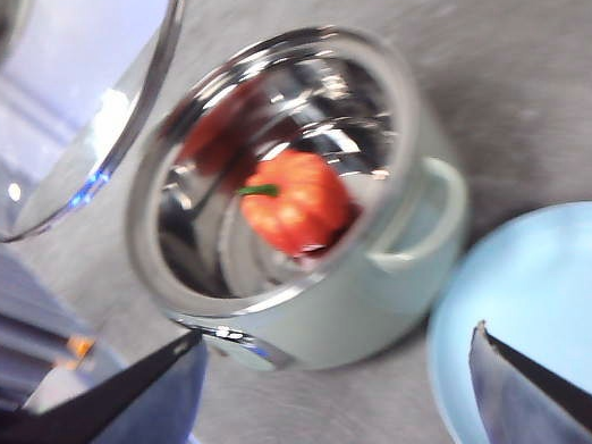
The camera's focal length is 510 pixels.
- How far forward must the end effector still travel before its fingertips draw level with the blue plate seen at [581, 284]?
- 19.8 centimetres
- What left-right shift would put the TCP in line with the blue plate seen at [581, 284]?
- Right by 16.4 centimetres
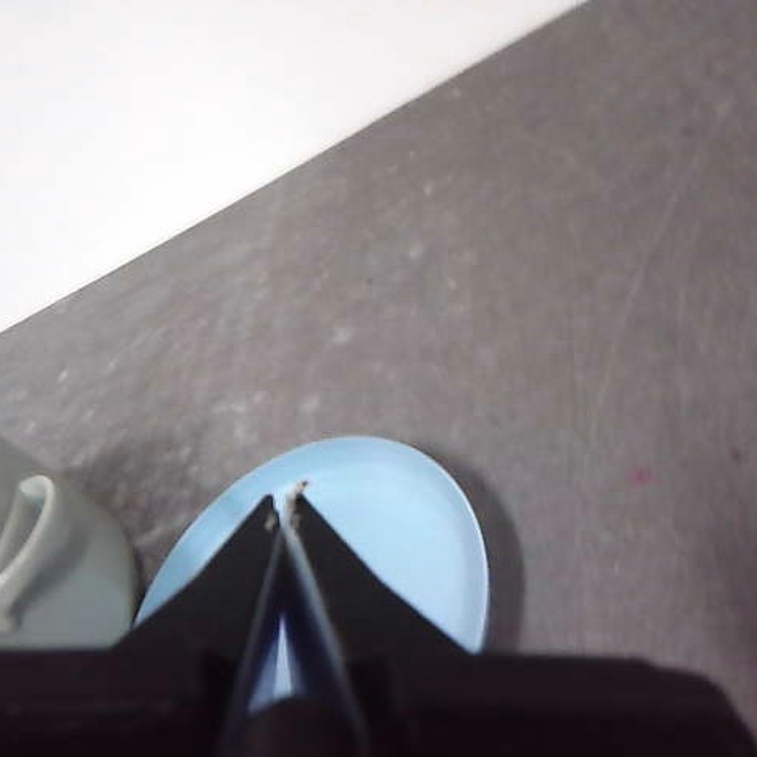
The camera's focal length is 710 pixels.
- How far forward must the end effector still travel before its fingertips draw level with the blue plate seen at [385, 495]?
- 21.4 centimetres
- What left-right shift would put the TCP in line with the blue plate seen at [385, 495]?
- Right by 5.5 centimetres
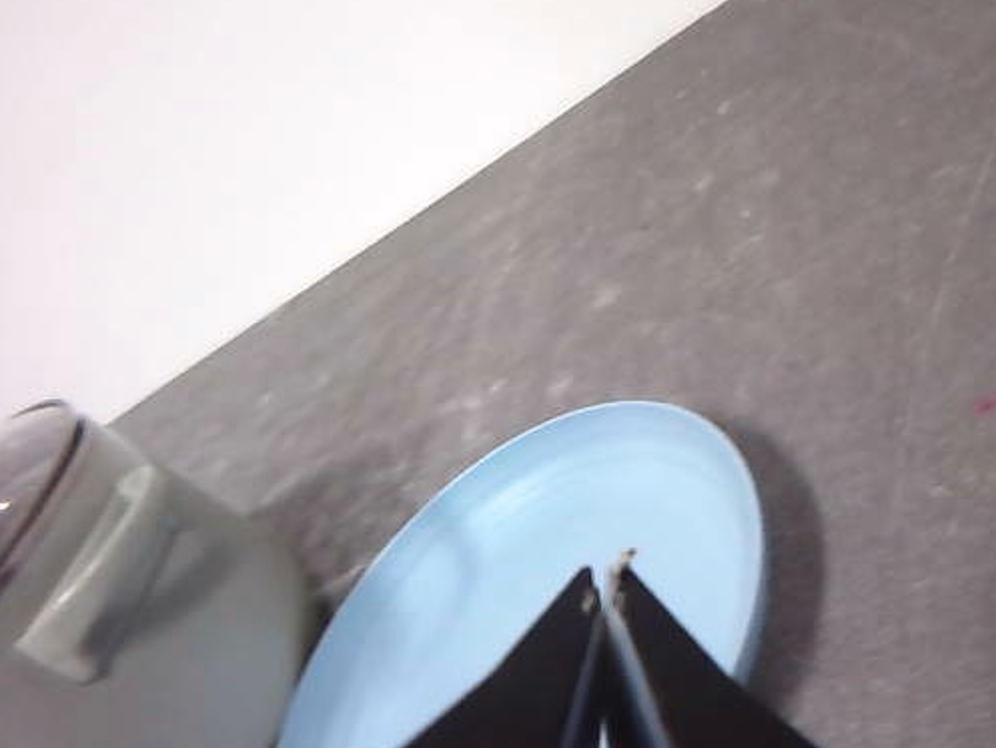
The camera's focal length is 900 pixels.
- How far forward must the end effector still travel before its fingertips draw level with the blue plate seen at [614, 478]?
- 20.4 centimetres
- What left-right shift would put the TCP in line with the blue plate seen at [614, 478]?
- Right by 0.4 centimetres
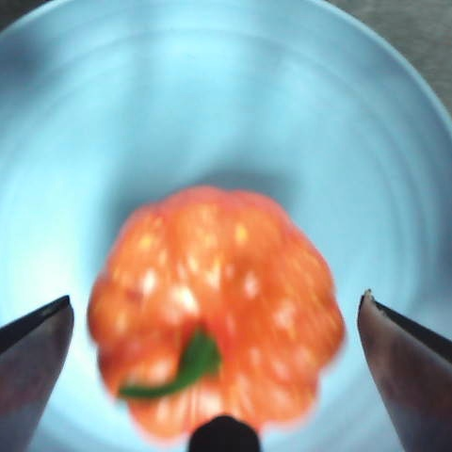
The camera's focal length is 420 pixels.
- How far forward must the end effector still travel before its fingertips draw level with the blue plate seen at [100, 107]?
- 4.9 centimetres
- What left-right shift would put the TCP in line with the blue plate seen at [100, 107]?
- Left by 4.4 centimetres
